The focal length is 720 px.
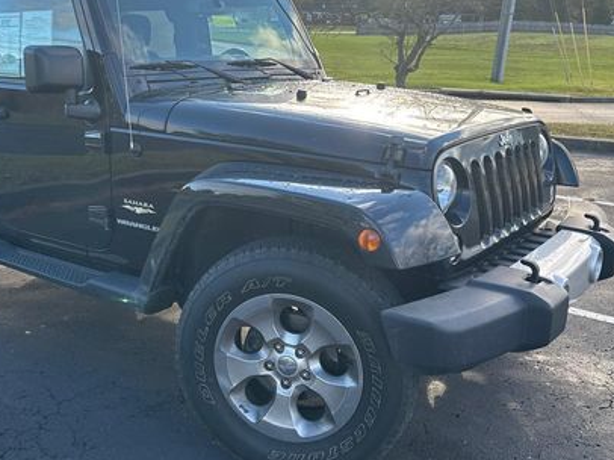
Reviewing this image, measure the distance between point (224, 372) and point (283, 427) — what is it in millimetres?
317

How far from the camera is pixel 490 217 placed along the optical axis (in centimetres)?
317

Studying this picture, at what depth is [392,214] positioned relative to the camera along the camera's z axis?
255 centimetres

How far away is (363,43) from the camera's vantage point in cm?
3259

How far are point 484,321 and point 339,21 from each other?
36.4 feet

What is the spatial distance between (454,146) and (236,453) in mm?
1516

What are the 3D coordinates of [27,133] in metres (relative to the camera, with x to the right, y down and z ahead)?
(-1.45, -0.50, 3.62)

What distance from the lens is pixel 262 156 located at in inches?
117

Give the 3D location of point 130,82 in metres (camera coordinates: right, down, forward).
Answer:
(-0.82, -0.68, 3.27)

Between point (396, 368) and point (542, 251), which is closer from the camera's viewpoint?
point (396, 368)

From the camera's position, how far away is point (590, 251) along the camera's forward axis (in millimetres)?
3397

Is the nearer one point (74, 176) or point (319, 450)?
point (319, 450)

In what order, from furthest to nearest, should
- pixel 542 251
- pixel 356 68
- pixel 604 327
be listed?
pixel 356 68 → pixel 604 327 → pixel 542 251

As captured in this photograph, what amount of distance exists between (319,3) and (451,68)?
701 inches

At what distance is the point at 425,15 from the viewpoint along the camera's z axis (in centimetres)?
1188

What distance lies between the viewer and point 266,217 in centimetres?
302

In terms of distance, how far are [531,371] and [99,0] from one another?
2.90m

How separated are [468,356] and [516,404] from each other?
1.27 metres

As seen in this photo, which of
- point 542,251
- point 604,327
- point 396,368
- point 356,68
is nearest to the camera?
point 396,368

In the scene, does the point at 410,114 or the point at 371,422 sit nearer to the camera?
the point at 371,422

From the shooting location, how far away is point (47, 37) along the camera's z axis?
138 inches

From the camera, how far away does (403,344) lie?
8.21 feet

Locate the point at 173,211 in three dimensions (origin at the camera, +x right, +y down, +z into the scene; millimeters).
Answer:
(-554, -78, 2948)
